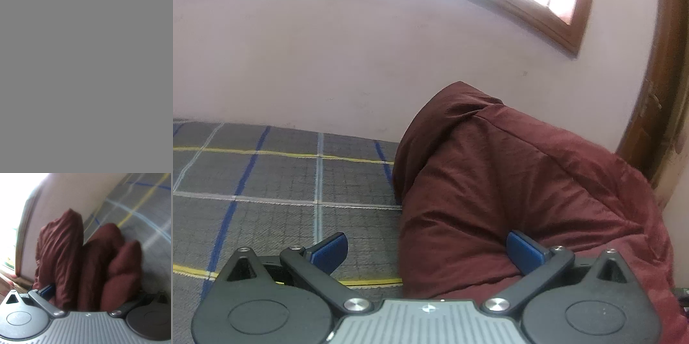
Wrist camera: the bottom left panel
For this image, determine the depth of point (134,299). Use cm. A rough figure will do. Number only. 7
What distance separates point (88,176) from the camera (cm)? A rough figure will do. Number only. 38
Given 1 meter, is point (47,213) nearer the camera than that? yep
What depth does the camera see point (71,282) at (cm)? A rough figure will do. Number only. 11
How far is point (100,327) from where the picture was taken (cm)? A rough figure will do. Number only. 4
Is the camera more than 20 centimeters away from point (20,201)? yep
